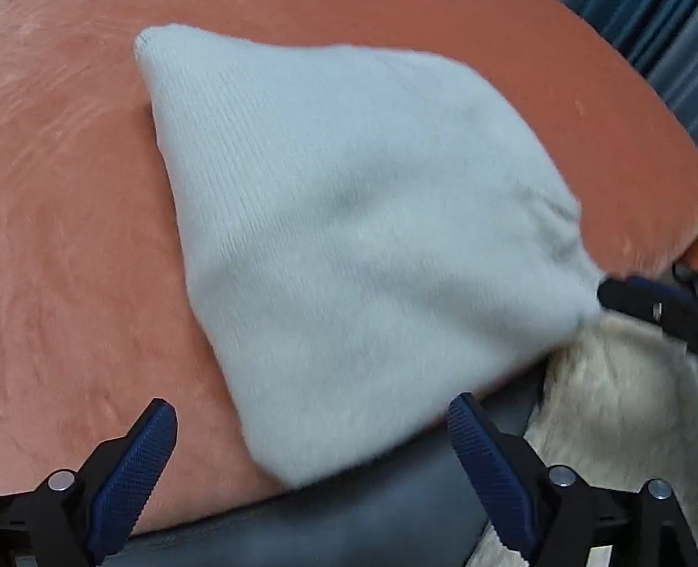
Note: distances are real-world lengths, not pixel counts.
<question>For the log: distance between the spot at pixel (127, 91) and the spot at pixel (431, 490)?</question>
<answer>approximately 36.5 centimeters</answer>
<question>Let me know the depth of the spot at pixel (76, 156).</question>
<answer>approximately 21.8 centimeters</answer>
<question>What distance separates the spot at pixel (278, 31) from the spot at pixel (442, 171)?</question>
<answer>approximately 28.3 centimeters</answer>
